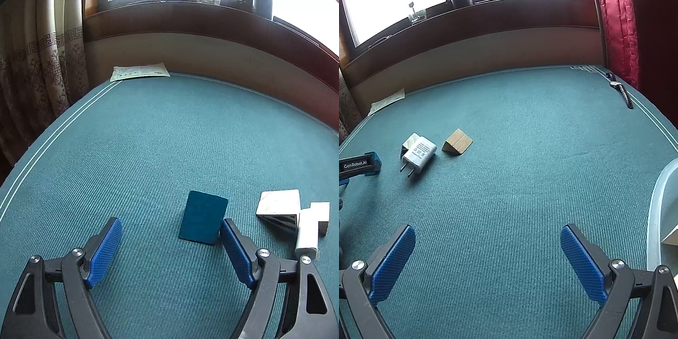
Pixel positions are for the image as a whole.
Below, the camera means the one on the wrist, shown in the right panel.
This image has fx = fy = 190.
Does the wooden wedge @ [458, 143] have a width larger than 0.016 m?
A) Yes B) No
A)
Determine the distance from the wooden wedge @ [458, 143] to the watch @ [621, 90].
A) 1.182 m B) 0.616 m C) 0.167 m D) 0.321 m
D)
